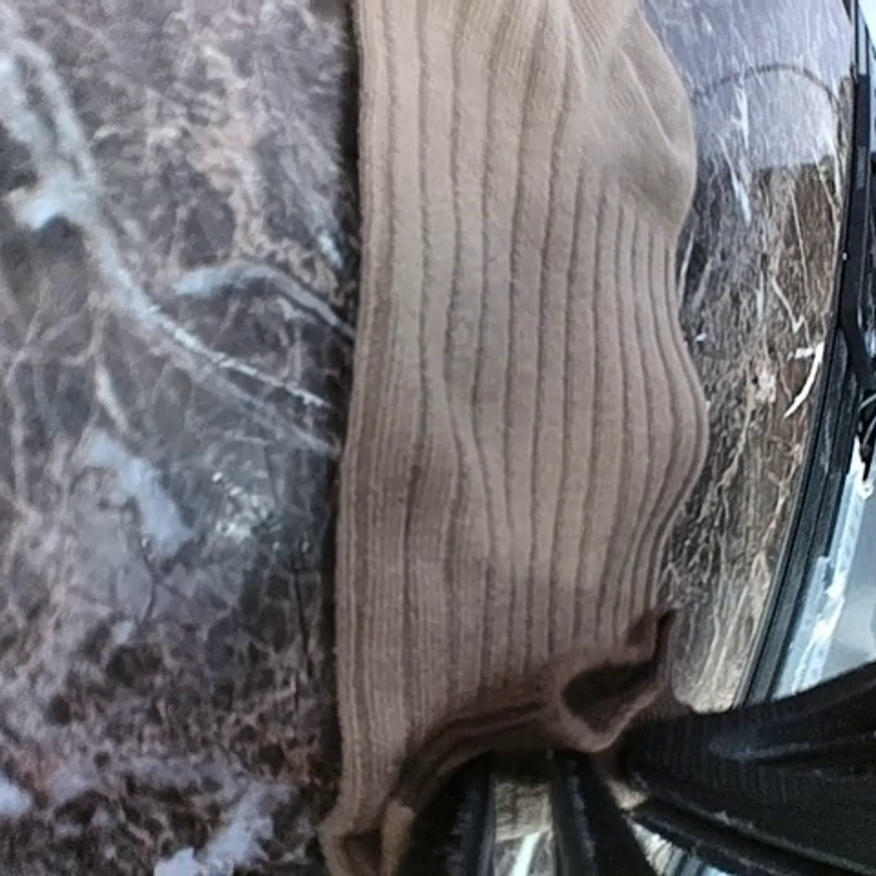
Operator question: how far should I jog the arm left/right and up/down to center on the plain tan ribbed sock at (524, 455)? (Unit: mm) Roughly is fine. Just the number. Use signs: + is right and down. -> 0, -45
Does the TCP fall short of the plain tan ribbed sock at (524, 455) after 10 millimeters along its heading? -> Yes.
